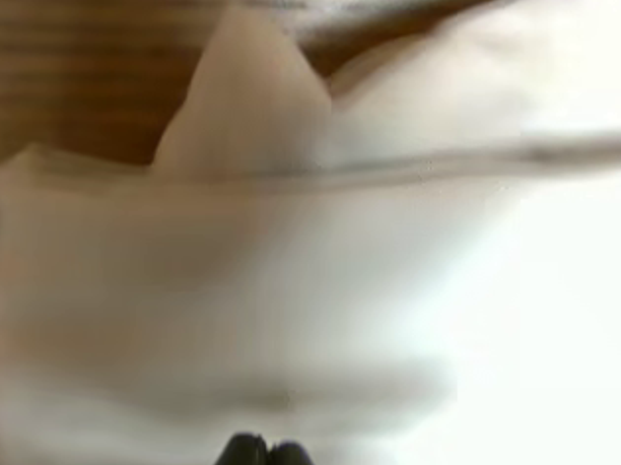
Q: what is distance of the blurred beige cloth seen at (227, 278) to the camera
[cm] Number only.
A: 13.0
Q: Checking: how far is the surface at (365, 129) from the blurred beige cloth seen at (227, 278) (cm)? Number only.
A: 4.0
Q: I want to know how far the surface at (365, 129) is from the camera. [cm] Number only.
A: 12.6
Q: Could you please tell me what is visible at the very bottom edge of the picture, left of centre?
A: Two dark, rounded tips are visible there, and they are probably the ends of the gripper's fingers.
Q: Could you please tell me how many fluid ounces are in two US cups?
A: 16 US fluid ounces.
Q: Let me know the depth of the surface at (290, 367). [cm] Number only.
A: 13.7
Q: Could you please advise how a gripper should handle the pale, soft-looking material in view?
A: Pinch it gently near an edge or raised fold and lift it slowly so that it doesn't snag or bunch up.
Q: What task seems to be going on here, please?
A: The gripper seems to be handling or arranging a piece of pale fabric, though the blur makes the exact task unclear.
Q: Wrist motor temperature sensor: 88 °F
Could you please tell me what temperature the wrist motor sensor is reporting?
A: The wrist motor sensor is reporting 88 °F.
